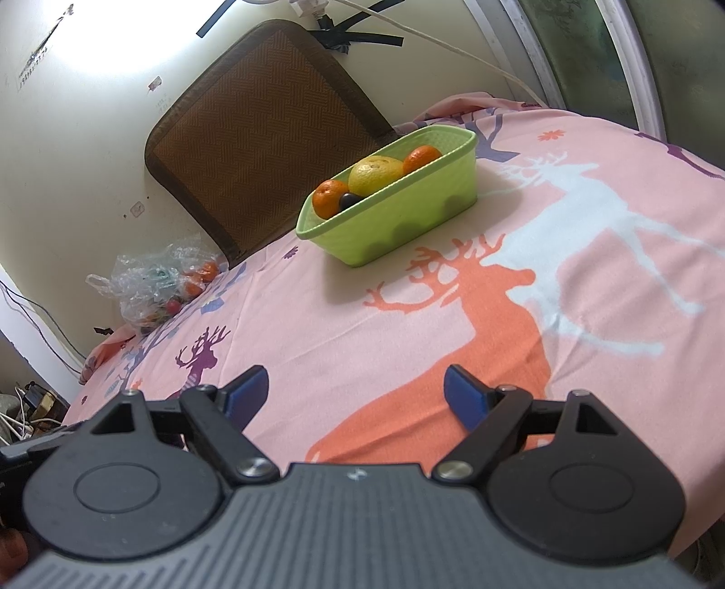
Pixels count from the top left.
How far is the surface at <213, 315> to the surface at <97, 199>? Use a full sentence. The 3D distance between the surface at <213, 315> and the surface at <97, 199> comes to 43.8 centimeters.
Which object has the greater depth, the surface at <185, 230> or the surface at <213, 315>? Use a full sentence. Between the surface at <185, 230> and the surface at <213, 315>, the one lying at greater depth is the surface at <185, 230>.
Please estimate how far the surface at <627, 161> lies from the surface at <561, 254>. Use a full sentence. Measured in 3D, the distance from the surface at <627, 161> to the surface at <561, 254> is 12.0 centimeters.
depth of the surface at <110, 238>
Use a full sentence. Looking through the camera, the surface at <110, 238> is about 58.5 centimeters away.
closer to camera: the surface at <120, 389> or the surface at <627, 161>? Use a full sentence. Of the surface at <120, 389> and the surface at <627, 161>, the shallower in depth is the surface at <627, 161>.
